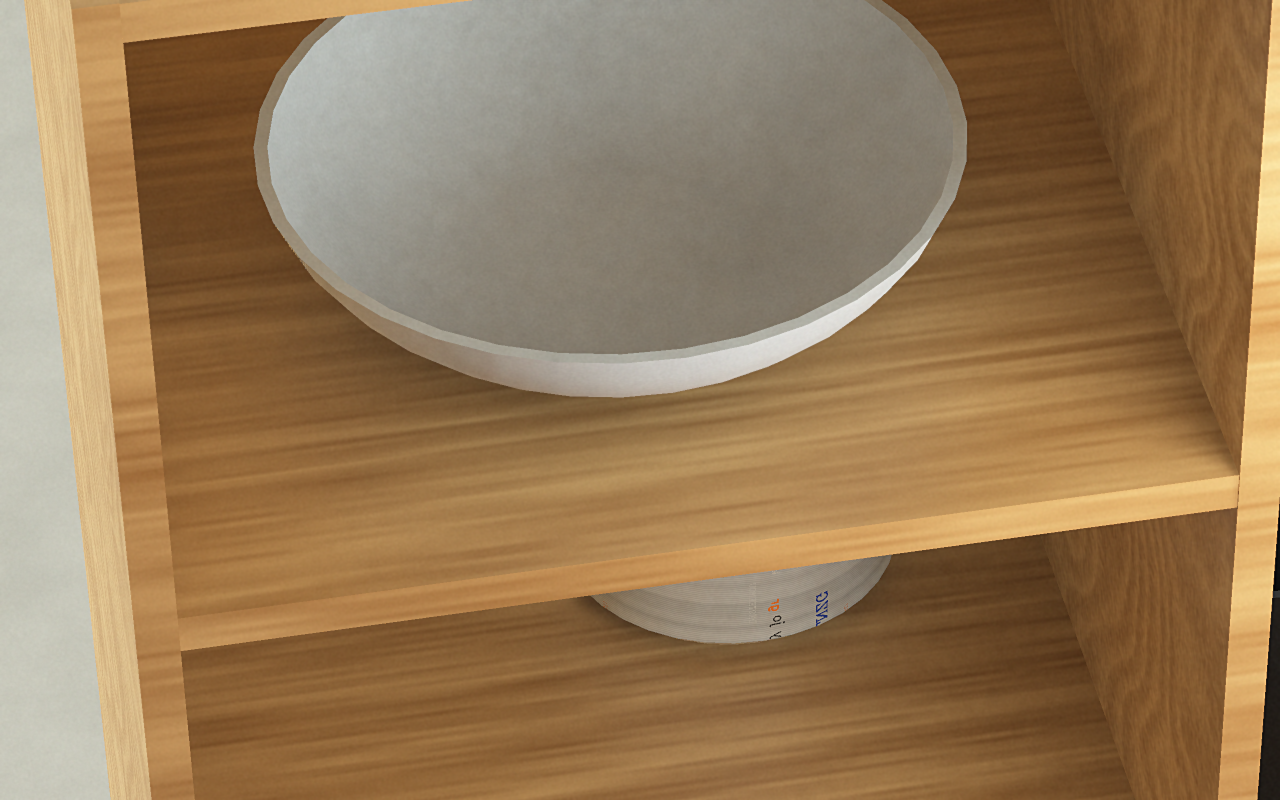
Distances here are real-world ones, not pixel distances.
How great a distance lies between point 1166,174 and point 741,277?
95mm

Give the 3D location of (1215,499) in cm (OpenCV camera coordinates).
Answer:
(12.2, 2.1, 119.3)

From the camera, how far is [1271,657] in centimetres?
172.8

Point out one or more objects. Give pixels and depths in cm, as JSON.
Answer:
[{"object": "bowl", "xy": [611, 180], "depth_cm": 126.4}]

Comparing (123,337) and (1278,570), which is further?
(1278,570)

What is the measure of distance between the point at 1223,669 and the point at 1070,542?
15.0cm

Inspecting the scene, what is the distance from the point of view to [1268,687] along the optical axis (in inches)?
68.43

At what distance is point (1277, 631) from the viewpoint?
5.642 feet

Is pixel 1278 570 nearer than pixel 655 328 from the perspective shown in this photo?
No

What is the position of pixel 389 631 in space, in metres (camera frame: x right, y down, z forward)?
(-0.062, 0.057, 1.388)

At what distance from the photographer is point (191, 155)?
1.280 metres

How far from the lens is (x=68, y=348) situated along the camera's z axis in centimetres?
136.1

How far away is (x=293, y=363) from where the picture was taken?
1.223m

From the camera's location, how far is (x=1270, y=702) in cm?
174.3

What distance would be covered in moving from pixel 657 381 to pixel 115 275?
130 millimetres

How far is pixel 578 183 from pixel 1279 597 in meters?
0.503

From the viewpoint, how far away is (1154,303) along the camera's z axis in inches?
48.57

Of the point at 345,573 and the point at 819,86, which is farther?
the point at 819,86
